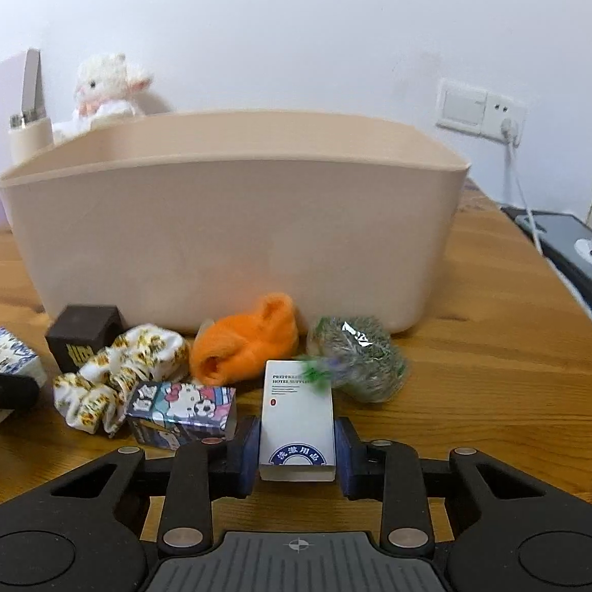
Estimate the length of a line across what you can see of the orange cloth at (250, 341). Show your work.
Physical span ≈ 6.0 cm
Edge pixels: (192, 372), (294, 318)
Span in pixels = √((294 − 192)² + (372 − 318)²) = 115 px
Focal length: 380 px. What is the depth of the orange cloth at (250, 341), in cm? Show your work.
Depth = focal length × physical span ÷ span in pixels = 380 × 6.0 ÷ 115 = 19.8 cm
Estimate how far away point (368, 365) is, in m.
0.194
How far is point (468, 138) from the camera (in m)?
0.578
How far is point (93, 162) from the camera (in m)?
0.288
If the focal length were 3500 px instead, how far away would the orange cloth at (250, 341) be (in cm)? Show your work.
Depth = focal length × physical span ÷ span in pixels = 3500 × 6.0 ÷ 115 = 182.6 cm
